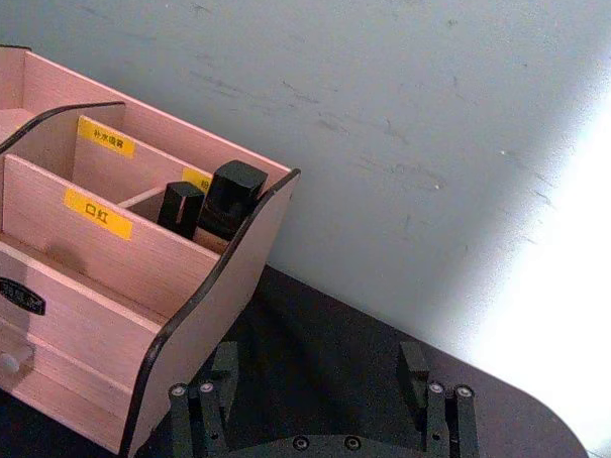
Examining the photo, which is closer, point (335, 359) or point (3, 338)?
point (3, 338)

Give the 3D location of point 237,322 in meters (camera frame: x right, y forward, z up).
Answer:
(-0.059, 0.347, -0.082)

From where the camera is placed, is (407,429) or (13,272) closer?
(13,272)

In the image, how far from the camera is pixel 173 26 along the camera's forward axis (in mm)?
393

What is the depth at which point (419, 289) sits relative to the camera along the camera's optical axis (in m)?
0.426

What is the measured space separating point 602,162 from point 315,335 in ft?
0.958

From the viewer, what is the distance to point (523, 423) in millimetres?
376

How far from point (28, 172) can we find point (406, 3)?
0.316 meters

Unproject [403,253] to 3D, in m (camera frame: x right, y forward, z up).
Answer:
(0.102, 0.416, -0.026)

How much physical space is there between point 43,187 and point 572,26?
40.4 cm

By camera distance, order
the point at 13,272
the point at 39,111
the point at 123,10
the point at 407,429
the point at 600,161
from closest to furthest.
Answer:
the point at 13,272 → the point at 407,429 → the point at 600,161 → the point at 39,111 → the point at 123,10

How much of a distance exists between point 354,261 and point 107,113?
27.6 cm

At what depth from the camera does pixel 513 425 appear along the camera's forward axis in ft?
1.209

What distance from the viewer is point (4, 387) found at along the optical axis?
0.225 metres

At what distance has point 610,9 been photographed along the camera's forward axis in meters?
0.303

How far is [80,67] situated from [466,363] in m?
0.534

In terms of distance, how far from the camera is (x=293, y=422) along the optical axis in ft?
0.915

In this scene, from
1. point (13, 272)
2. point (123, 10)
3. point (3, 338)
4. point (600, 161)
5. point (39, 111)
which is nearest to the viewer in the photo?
point (13, 272)

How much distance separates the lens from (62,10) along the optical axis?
1.376ft

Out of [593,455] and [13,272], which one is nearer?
[13,272]

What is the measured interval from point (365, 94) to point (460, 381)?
0.964 ft

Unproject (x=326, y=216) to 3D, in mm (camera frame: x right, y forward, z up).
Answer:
(22, 423, 13)

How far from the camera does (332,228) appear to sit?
426mm
